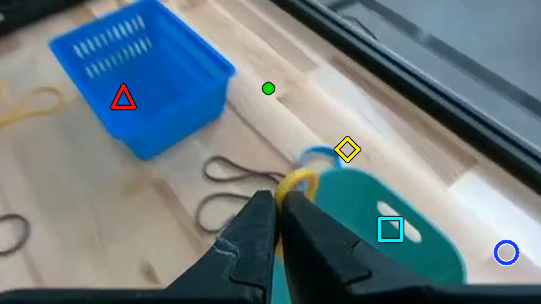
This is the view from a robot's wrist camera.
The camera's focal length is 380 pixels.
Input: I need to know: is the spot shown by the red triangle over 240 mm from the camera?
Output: Yes.
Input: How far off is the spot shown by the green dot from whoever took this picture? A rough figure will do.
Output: Roughly 381 mm.
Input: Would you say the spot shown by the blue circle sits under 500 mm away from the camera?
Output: Yes.
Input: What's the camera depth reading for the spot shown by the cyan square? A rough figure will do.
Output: Roughly 260 mm.
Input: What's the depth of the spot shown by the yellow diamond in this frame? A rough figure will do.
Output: Roughly 337 mm.
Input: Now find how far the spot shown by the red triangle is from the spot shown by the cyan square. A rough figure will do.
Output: Roughly 275 mm.
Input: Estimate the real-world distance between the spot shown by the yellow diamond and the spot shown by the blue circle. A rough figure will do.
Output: Roughly 137 mm.
